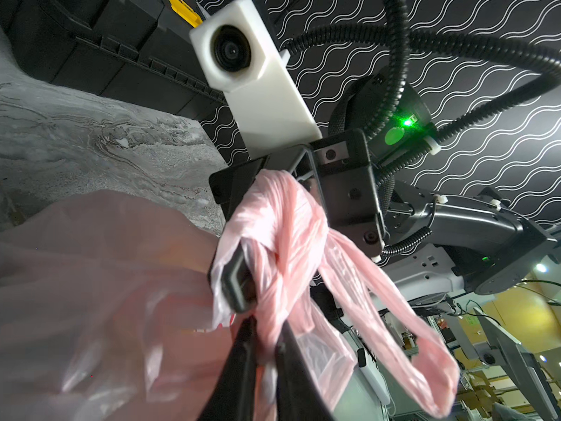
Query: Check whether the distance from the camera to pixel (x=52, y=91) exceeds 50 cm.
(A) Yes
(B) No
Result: (B) No
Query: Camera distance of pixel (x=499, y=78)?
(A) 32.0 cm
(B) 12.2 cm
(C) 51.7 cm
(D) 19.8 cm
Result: (C) 51.7 cm
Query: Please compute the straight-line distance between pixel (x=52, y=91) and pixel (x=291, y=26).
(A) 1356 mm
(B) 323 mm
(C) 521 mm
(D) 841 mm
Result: (C) 521 mm
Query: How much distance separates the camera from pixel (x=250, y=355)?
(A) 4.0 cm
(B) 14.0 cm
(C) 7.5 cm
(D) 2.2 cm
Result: (C) 7.5 cm
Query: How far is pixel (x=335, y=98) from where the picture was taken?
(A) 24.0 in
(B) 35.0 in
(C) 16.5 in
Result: (A) 24.0 in
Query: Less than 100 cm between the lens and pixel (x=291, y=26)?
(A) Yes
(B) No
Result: (A) Yes
